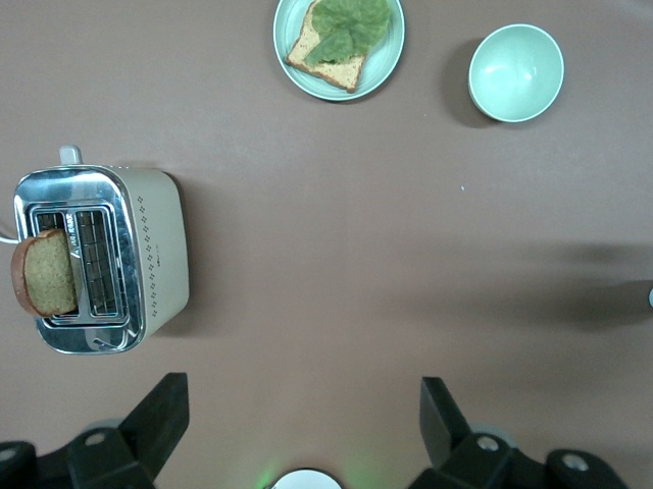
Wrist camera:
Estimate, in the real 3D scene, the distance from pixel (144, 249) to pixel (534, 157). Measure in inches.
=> 24 in
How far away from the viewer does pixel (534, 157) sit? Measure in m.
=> 0.64 m
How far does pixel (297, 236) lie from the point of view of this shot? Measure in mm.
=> 669 mm
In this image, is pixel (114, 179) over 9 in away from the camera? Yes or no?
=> Yes
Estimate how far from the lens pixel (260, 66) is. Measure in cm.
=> 63 cm
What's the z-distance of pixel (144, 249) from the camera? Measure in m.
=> 0.53 m
